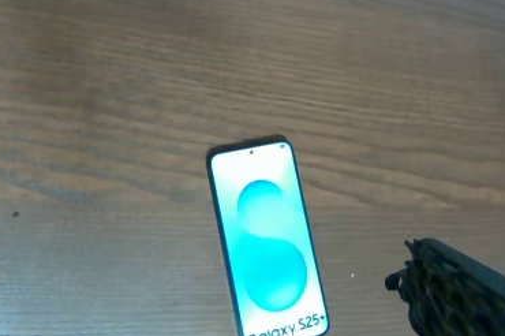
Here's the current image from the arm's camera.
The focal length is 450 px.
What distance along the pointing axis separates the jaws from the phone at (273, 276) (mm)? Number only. 181
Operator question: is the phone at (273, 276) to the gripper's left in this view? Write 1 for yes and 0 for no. 0
